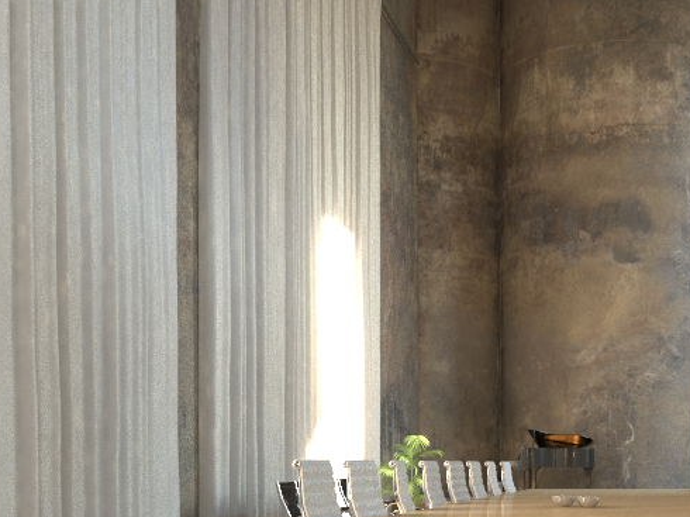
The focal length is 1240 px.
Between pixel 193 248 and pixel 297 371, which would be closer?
pixel 193 248

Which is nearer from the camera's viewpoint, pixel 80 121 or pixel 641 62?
pixel 80 121

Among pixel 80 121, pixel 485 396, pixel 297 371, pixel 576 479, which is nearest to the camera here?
pixel 80 121

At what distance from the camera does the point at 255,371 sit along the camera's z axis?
46.1ft

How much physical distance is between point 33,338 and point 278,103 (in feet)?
23.0

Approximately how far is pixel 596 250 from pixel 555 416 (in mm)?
3250

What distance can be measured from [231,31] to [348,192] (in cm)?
500

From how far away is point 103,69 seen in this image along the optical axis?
1096 centimetres

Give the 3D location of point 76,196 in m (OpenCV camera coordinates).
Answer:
(-2.11, -0.46, 10.28)

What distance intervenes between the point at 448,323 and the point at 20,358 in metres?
16.1

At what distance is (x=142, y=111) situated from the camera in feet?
38.2

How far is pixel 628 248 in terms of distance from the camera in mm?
23474

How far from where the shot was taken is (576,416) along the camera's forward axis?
23.3 m

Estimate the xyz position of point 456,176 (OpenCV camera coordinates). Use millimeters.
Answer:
(2241, -1595, 25257)

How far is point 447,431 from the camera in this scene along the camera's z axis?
24.3m

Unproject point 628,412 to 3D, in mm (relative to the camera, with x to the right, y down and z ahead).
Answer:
(5346, 2833, 22967)

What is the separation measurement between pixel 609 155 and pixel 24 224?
1628cm

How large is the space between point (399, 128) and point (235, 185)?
9813mm

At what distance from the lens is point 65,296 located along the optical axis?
997 cm

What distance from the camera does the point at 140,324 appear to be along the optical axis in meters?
11.2

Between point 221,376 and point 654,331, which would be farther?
point 654,331

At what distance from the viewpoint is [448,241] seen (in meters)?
25.0

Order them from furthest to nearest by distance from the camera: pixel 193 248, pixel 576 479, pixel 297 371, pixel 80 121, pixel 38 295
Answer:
pixel 576 479
pixel 297 371
pixel 193 248
pixel 80 121
pixel 38 295
